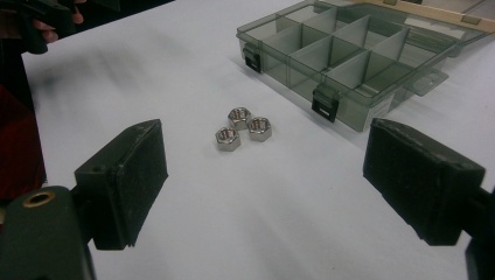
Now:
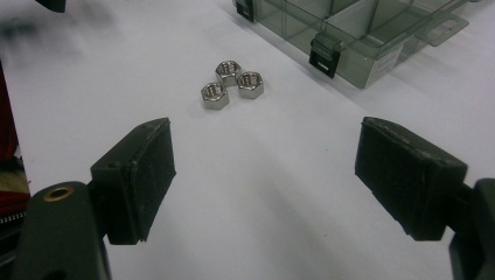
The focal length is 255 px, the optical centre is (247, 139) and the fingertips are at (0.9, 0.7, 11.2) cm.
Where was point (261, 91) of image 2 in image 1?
[269, 134]
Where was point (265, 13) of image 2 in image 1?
[270, 65]
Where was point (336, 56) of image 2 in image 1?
[335, 104]
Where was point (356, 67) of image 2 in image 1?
[354, 112]
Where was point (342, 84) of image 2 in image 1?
[342, 128]
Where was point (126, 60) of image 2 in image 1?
[146, 106]
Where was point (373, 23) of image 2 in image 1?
[366, 74]
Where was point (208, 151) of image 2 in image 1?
[222, 189]
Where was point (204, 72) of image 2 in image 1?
[218, 118]
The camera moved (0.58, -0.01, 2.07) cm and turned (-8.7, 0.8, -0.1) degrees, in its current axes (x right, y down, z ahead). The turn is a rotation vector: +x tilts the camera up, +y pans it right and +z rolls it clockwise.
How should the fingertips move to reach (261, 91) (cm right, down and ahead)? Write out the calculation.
Match in image 1: (269, 134)
Lens distortion: small
With the camera's turn undone = (269, 134) rotated by (8.7, -0.8, 0.1) degrees = (266, 95)
Disparity in x = 266 - 261 = 5 px, too small to triangulate
Estimated depth ≈ 21.4 cm
Right of the camera = (x - centre x) · depth / focal length = (261 - 247) · 21.4 / 255 = 1.2 cm
Down from the camera = (y - centre y) · depth / focal length = (91 - 139) · 21.4 / 255 = -4.0 cm
Offset = (right, down, depth) - fingertips = (1.2, -4.0, 21.4) - (0.9, 0.7, 11.2) = (0.3, -4.7, 10.2) cm
Would closing now pinch that exact spot? no
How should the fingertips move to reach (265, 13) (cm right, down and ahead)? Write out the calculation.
Match in image 1: (270, 65)
Lens distortion: small
With the camera's turn undone = (270, 65) rotated by (8.7, -0.8, 0.1) degrees = (268, 21)
Disparity in y = 21 - 13 = 8 px, too small to triangulate
Estimated depth ≈ 25.5 cm
Right of the camera ≈ 1.9 cm
Down from the camera ≈ -12.8 cm
Offset = (right, down, depth) - fingertips = (1.9, -12.8, 25.5) - (0.9, 0.7, 11.2) = (1.0, -13.5, 14.3) cm
Would closing now pinch that exact spot? no
